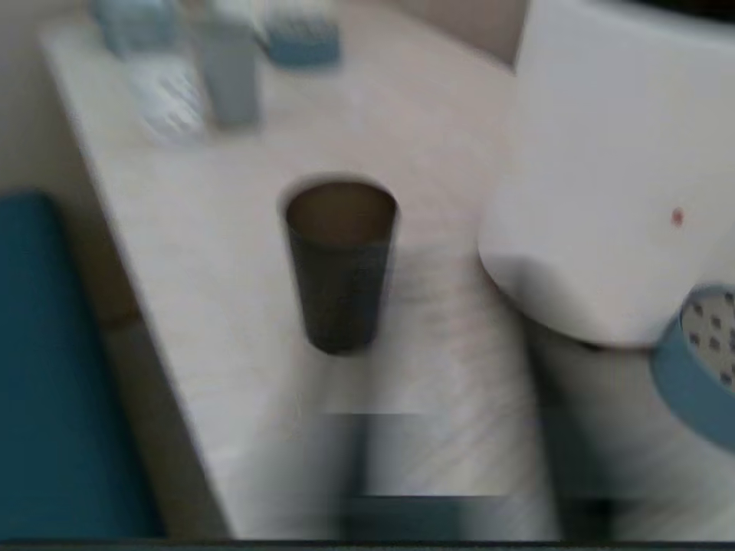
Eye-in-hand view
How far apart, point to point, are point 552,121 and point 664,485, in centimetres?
24.9 cm

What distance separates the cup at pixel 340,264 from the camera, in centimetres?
31.1 cm

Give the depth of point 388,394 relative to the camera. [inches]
14.1 in

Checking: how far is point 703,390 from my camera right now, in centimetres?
32.4 cm

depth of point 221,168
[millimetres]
583 mm

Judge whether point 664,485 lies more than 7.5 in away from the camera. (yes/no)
yes

